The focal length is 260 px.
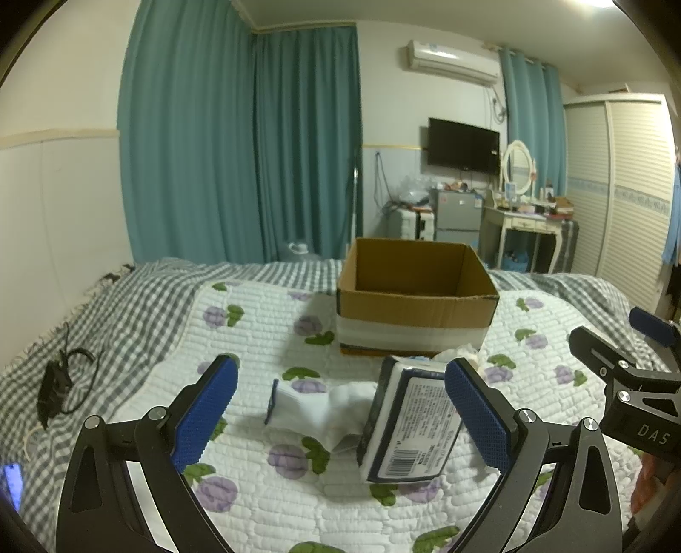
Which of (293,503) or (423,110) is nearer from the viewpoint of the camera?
(293,503)

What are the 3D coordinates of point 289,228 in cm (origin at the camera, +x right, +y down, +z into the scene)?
(-43.9, -51.0, 226.7)

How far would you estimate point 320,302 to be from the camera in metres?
0.463

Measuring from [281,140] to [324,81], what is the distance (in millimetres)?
673

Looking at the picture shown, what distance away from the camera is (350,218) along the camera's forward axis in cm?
222.7

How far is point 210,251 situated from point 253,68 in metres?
1.715

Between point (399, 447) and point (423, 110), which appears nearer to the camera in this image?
point (399, 447)

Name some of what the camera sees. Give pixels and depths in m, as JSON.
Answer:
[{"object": "white sock", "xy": [316, 406], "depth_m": 0.241}]

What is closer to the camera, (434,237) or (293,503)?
(293,503)

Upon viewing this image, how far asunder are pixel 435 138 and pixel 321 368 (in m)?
2.167

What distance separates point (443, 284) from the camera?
479 millimetres

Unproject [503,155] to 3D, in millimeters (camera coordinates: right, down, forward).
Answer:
(1504, -1193, 1839)

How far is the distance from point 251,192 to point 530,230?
2.343 meters

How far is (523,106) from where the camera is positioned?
62.56 inches

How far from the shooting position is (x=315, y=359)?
37.1 centimetres

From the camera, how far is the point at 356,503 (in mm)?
191

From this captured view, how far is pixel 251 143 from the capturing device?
72.63 inches

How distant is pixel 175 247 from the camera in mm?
1031
